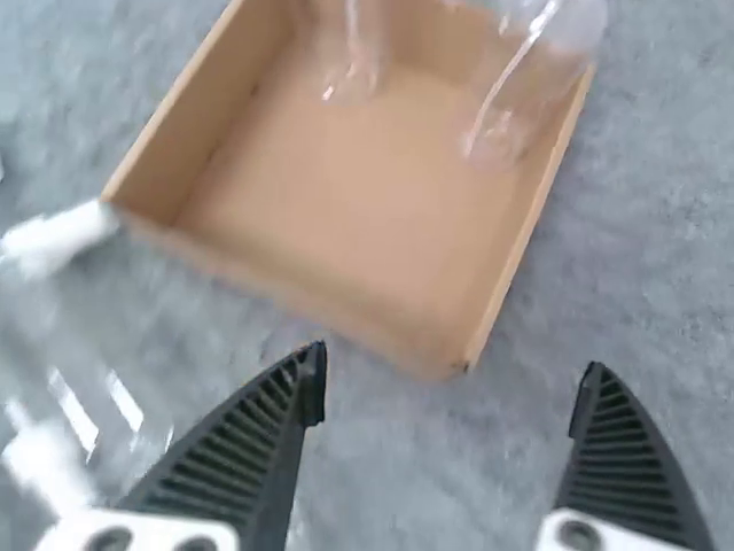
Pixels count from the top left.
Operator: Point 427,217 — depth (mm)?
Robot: Approximately 277 millimeters.
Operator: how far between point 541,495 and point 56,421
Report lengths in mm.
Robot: Just about 222 millimeters.
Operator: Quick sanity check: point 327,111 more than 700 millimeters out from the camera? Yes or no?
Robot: No.
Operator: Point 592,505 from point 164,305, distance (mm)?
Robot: Roughly 217 millimeters.
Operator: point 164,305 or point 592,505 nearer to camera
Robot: Point 592,505 is closer to the camera.
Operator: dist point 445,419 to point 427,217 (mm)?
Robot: About 104 millimeters, straight-line.
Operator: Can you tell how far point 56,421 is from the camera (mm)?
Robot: Looks like 238 millimeters.
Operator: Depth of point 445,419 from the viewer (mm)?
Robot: 239 millimeters from the camera.
